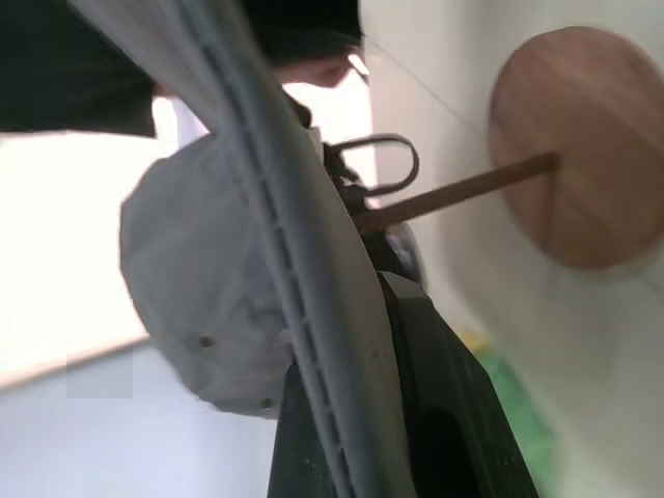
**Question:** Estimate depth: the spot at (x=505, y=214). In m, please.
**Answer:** ~0.303 meters.

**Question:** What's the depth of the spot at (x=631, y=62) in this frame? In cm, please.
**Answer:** ~17.4 centimeters.

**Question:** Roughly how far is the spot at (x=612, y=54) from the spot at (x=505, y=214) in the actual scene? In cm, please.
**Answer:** ~13.7 centimeters.

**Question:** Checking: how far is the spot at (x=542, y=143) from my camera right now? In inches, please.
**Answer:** ~9.4 inches.

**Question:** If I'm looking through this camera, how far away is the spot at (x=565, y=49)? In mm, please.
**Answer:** ~202 millimeters.

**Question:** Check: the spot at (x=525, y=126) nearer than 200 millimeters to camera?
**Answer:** No.

